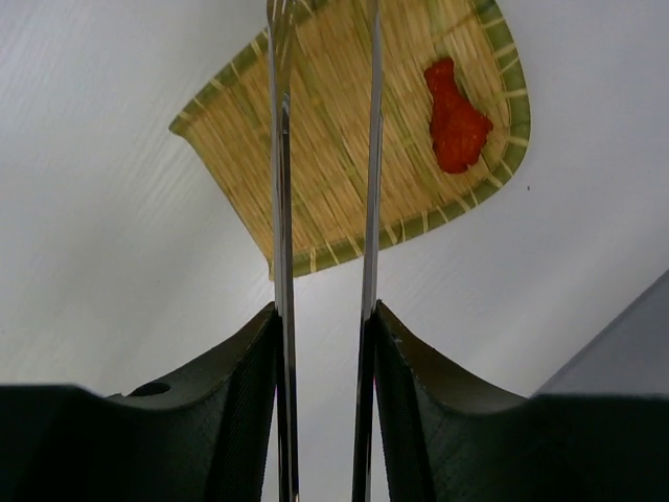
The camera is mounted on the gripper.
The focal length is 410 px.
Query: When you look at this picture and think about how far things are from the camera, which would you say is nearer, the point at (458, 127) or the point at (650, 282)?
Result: point at (458, 127)
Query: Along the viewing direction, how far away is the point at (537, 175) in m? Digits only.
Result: 0.312
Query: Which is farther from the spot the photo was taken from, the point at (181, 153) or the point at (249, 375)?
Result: point at (181, 153)
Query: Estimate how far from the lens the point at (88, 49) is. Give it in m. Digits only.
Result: 0.265
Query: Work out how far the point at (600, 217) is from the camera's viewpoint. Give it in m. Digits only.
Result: 0.327
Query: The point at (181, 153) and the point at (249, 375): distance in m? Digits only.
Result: 0.241
